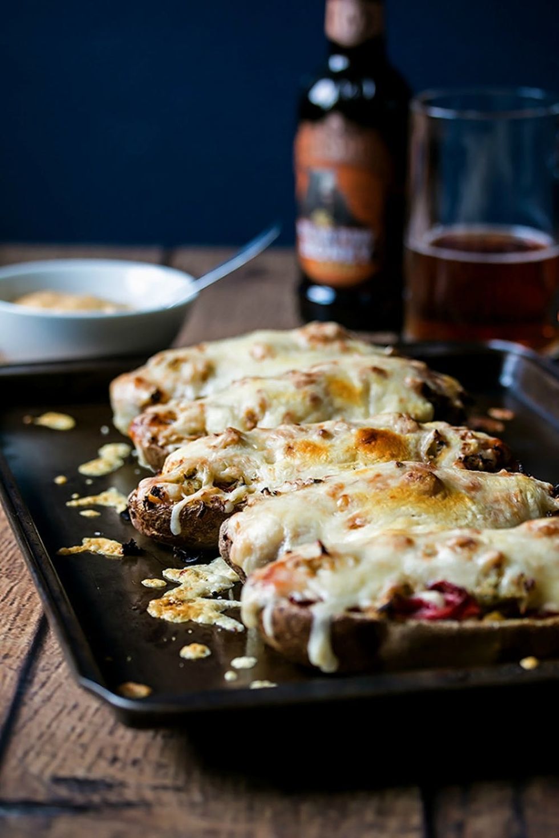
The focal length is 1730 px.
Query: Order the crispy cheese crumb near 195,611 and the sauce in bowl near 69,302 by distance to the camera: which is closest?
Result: the crispy cheese crumb
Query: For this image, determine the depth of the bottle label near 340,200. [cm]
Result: approximately 91.2 centimetres
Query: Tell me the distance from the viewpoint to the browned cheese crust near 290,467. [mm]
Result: approximately 655 millimetres
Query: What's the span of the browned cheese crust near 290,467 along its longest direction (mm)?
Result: approximately 143 millimetres
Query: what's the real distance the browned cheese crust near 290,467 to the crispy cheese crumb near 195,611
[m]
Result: approximately 0.072 metres
